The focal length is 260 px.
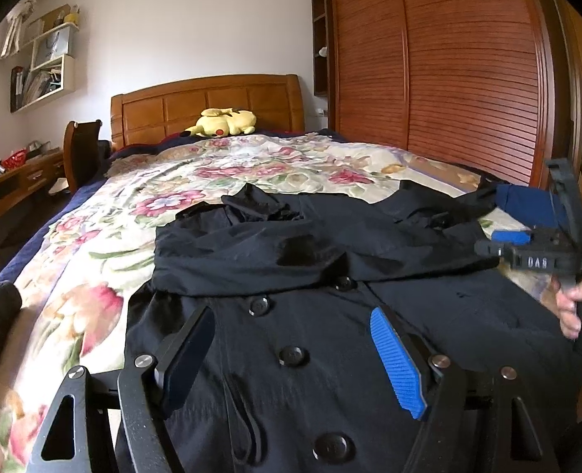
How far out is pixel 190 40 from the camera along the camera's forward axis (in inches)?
53.75

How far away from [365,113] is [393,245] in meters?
1.226

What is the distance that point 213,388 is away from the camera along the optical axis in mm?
167

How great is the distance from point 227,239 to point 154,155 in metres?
1.158

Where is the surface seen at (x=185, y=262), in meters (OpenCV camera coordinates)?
(-0.134, 0.033, 0.308)

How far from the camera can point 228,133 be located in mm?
1463

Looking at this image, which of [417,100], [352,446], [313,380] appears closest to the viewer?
[352,446]

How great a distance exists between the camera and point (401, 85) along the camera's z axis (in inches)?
39.23

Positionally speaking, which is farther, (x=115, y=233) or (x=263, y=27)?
(x=263, y=27)

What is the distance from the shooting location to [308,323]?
0.774 ft

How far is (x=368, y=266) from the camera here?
302 millimetres

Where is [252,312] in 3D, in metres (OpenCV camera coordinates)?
(-0.039, 0.077, 0.253)

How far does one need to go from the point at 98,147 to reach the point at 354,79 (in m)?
1.599

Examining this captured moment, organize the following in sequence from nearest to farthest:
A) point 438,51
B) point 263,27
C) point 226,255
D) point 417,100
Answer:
1. point 226,255
2. point 438,51
3. point 417,100
4. point 263,27

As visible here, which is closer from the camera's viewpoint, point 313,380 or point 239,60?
point 313,380

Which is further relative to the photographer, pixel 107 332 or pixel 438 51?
pixel 438 51

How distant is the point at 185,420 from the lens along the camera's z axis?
0.139 metres

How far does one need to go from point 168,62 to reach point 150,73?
5.91 inches

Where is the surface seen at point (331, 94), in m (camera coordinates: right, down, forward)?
(0.265, -0.936, 1.513)

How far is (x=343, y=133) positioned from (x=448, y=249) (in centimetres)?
143.7

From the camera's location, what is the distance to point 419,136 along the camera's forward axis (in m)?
0.993

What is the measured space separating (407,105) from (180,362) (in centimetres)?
127.3

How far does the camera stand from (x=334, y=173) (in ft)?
2.543
